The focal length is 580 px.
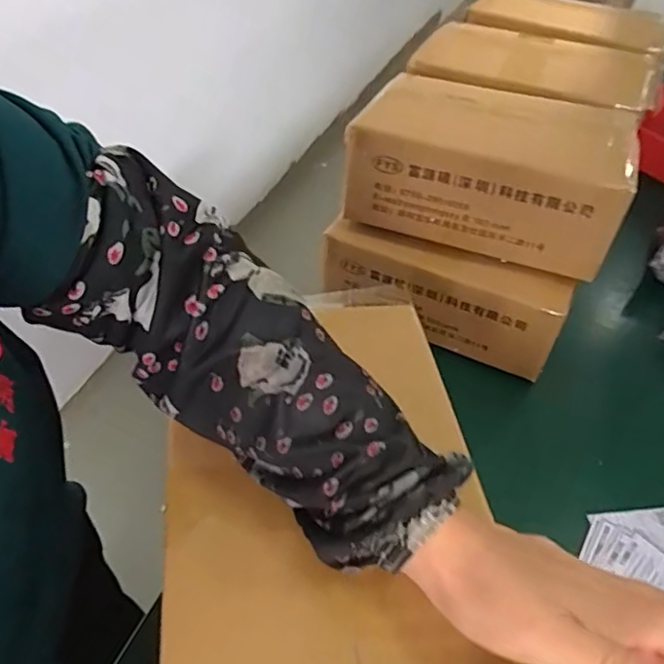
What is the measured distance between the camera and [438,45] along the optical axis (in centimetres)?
70.0

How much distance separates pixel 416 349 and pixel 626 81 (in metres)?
0.47

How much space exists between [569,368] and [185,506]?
0.56 meters

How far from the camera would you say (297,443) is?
0.27 metres

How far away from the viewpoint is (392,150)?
0.56 metres

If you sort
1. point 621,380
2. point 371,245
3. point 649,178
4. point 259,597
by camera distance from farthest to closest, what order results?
point 649,178 → point 621,380 → point 371,245 → point 259,597

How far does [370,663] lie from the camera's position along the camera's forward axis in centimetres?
25.8

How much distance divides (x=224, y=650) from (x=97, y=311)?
0.539 feet

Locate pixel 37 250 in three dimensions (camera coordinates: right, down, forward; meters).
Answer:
(-0.120, -0.033, 0.234)

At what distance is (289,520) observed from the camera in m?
0.30

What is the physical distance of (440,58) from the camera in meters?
0.68

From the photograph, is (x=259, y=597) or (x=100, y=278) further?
(x=259, y=597)

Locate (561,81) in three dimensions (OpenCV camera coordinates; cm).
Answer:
(26.0, -28.4, 65.3)

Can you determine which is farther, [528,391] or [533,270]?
[528,391]

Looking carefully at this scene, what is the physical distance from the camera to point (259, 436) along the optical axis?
274 millimetres

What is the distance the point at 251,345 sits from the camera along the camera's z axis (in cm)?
26.4

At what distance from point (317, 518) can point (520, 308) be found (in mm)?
369

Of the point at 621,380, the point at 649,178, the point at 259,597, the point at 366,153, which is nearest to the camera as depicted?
the point at 259,597

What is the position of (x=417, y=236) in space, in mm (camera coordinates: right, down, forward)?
(90, -101, 605)

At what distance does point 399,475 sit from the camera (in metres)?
0.25

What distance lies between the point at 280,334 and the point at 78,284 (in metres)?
0.09

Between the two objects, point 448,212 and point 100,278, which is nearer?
point 100,278

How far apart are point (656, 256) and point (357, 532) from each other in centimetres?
66.8
